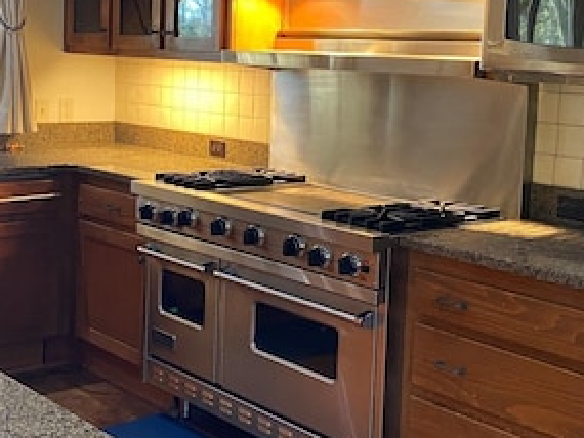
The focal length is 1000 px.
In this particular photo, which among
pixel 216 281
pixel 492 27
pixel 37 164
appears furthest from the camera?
pixel 37 164

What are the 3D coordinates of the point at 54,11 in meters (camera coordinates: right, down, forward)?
(-1.15, -1.01, 4.72)

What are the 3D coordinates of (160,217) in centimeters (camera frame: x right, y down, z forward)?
(-49, 0, 370)

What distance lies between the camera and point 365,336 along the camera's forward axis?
3.02m

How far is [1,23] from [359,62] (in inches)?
75.2

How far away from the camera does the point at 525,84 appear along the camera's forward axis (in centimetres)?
322

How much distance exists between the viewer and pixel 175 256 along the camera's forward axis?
3.68 meters

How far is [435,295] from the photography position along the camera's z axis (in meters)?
2.89

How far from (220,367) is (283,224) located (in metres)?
0.66

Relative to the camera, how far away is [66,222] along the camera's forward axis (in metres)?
4.27

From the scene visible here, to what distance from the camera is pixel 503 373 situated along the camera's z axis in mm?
2738

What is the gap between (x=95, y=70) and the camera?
491 cm

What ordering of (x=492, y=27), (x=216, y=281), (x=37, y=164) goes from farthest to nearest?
1. (x=37, y=164)
2. (x=216, y=281)
3. (x=492, y=27)

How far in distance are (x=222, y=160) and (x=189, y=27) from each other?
0.65 meters

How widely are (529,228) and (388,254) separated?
49 cm

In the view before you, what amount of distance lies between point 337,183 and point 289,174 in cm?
21

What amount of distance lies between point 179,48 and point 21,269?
45.2 inches

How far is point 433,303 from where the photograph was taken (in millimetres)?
2898

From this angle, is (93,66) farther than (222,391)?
Yes

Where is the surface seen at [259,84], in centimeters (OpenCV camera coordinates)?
(-14, -57, 424)

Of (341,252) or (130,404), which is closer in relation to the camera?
(341,252)

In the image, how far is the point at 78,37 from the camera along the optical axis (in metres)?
4.62

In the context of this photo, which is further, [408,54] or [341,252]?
[408,54]
